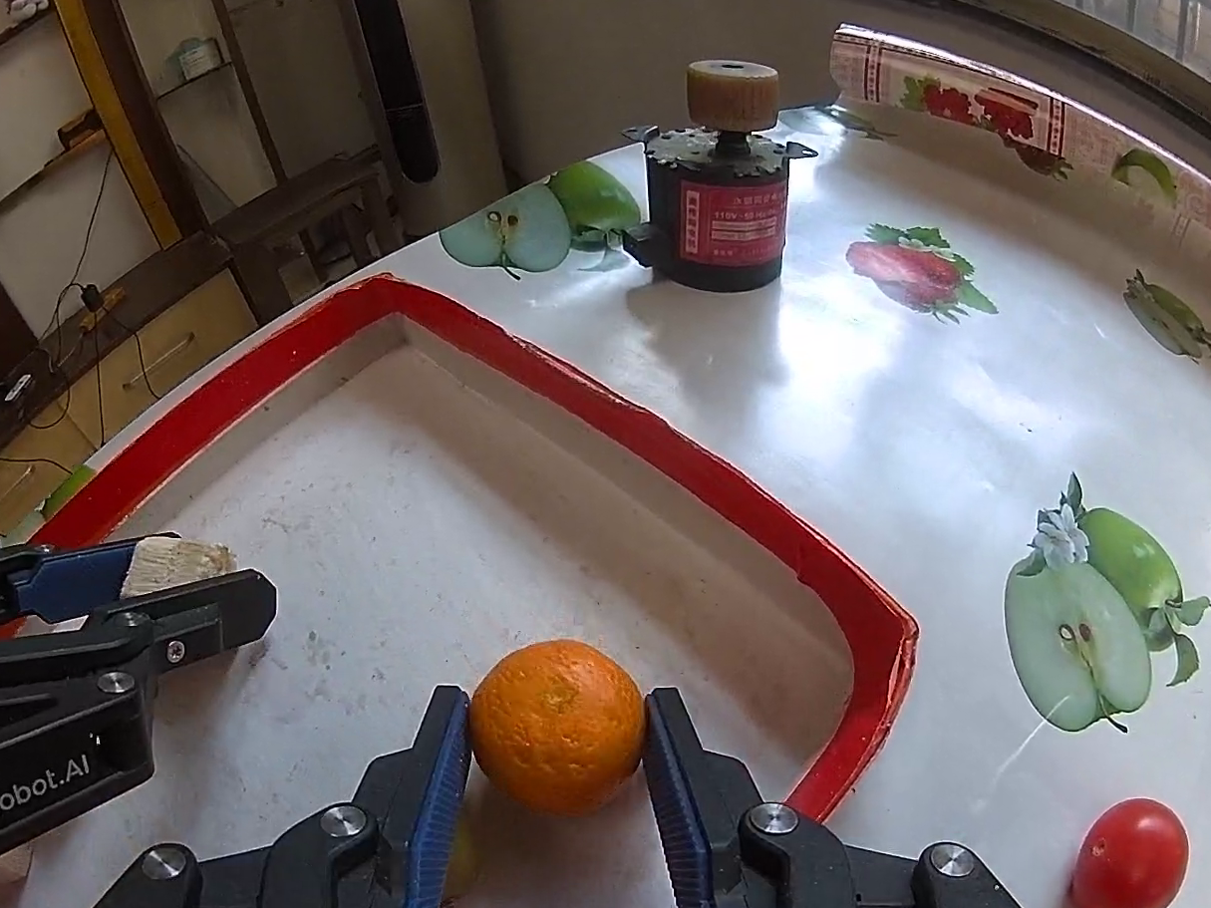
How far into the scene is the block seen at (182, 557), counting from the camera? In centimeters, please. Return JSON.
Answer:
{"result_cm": 14.3}
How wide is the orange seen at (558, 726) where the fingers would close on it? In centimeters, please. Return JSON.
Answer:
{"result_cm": 3.3}
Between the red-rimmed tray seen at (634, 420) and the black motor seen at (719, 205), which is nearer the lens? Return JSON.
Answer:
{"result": "red-rimmed tray"}
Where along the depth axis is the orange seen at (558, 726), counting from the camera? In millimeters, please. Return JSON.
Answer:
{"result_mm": 105}
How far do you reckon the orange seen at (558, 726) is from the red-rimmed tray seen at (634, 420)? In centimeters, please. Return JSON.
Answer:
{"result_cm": 7.9}
